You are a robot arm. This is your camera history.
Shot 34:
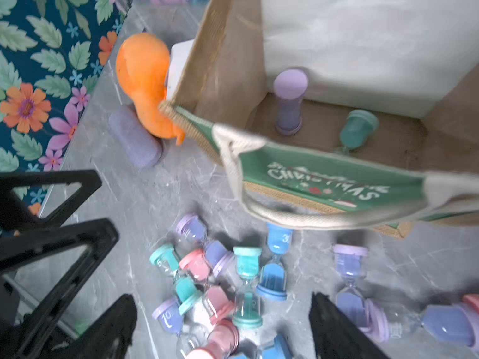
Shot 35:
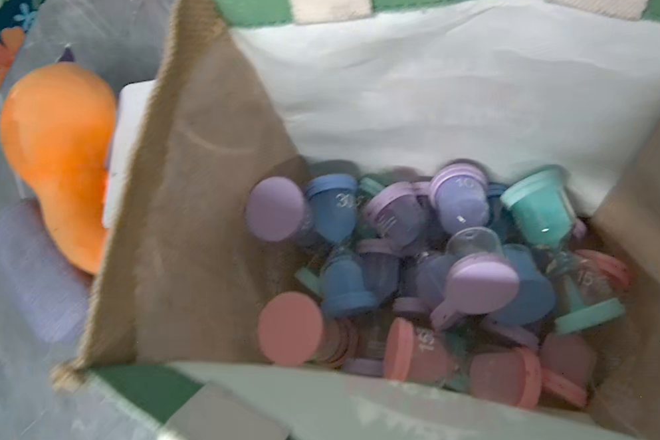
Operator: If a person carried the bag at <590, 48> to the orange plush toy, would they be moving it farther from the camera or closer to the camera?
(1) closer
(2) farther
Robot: 2
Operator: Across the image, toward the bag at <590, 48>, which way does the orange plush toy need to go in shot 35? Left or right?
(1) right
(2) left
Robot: 1
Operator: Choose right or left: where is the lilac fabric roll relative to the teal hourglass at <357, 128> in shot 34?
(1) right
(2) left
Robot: 2
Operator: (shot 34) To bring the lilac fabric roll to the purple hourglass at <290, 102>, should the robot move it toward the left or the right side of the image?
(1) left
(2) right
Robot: 2
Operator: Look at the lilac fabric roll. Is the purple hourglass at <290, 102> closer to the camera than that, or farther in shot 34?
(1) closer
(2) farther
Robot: 1
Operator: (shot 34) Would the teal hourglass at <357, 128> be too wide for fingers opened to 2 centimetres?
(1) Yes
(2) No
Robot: 1
